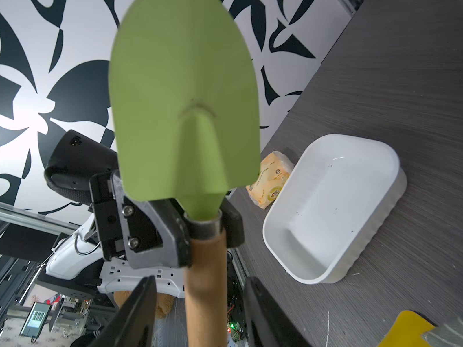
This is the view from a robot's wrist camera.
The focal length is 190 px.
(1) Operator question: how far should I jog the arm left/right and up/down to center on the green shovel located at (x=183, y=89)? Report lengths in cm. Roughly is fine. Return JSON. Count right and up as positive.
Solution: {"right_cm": -1, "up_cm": 8}
